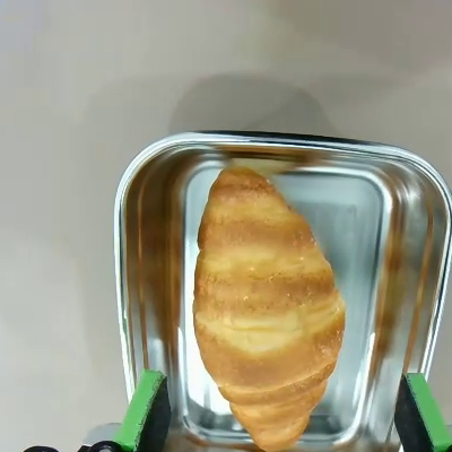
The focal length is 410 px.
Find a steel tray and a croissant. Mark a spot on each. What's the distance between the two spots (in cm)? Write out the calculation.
Steel tray: at (431, 223), depth: about 15.4 cm
Croissant: at (267, 305), depth: about 16.0 cm
Offset in the image plane: about 7.2 cm
Depth offset = 16.0 - 15.4 = 0.6 cm
Straight-line distance = sqrt(offset in the image plane^2 + depth offset^2) = sqrt(7.2^2 + 0.6^2) = 7.2 cm
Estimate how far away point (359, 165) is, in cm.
18.2
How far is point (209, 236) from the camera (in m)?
0.165
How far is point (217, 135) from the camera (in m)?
0.131
